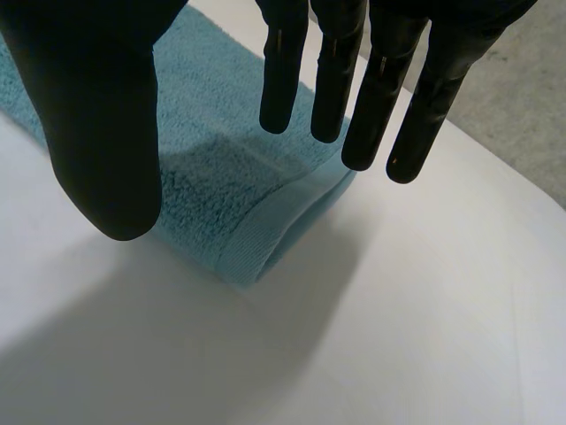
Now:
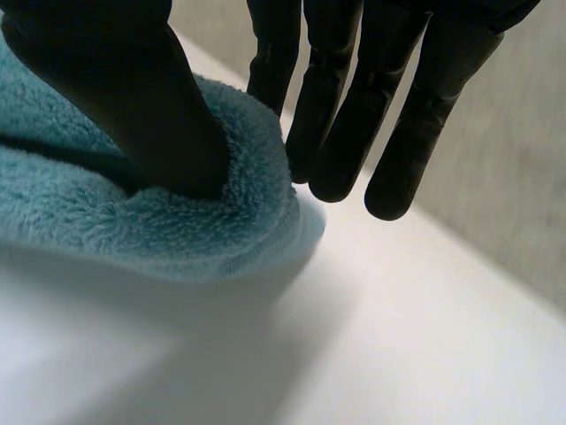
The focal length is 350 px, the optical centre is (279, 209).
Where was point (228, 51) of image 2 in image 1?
out of view
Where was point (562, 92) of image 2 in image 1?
out of view
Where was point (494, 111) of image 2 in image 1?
out of view
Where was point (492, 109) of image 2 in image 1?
out of view
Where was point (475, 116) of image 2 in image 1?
out of view
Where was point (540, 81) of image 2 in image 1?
out of view
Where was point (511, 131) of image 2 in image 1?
out of view
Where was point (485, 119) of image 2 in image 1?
out of view
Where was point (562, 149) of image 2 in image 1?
out of view
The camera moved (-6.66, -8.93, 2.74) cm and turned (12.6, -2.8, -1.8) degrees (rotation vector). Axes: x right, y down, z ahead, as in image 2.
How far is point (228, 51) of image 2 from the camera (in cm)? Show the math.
In image 1: out of view, so can't triangulate
Estimated depth ≈ 74.3 cm
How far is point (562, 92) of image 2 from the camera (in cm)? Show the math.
In image 1: out of view, so can't triangulate
Estimated depth ≈ 47.3 cm
